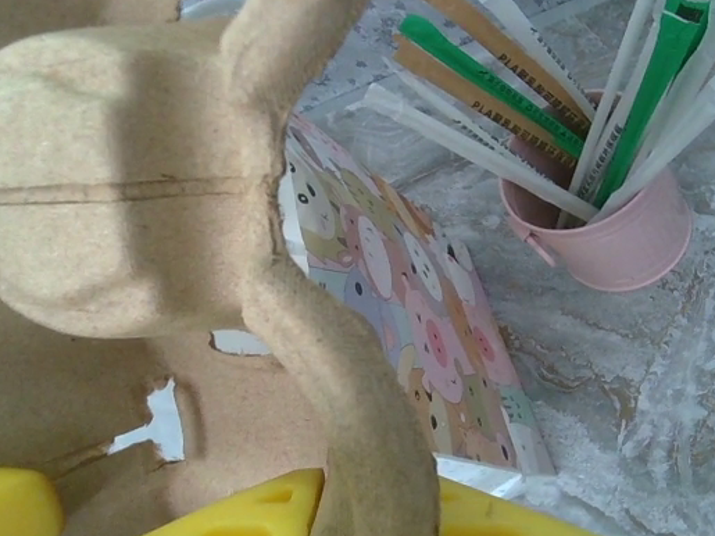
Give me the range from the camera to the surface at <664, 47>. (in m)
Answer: 0.215 m
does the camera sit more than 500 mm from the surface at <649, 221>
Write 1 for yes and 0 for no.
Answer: 0
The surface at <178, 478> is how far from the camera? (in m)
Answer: 0.127 m
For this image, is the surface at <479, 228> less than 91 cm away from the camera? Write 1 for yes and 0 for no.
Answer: 1
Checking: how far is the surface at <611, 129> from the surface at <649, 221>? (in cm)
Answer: 5.9 cm
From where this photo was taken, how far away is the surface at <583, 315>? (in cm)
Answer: 40.0 cm
